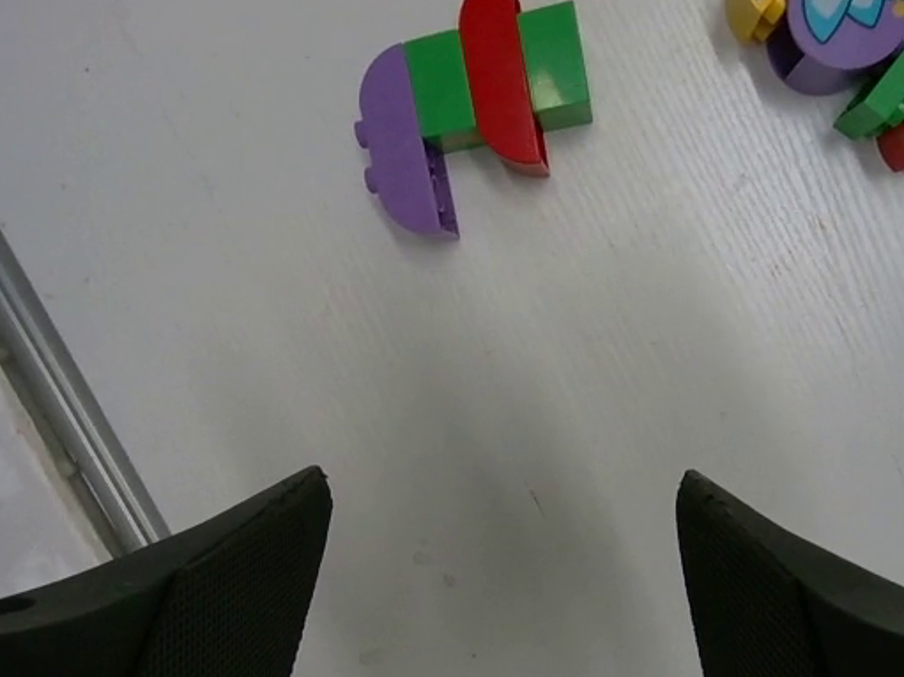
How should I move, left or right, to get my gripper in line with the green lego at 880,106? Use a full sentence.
Relative to the gripper, the green lego at 880,106 is on the right.
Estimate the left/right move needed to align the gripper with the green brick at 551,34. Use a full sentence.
Laterally, the green brick at 551,34 lies away from the gripper tips by 0.012 m to the right.
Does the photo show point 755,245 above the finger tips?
Yes.
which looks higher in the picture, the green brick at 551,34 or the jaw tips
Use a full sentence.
In the picture, the green brick at 551,34 appears higher than the jaw tips.
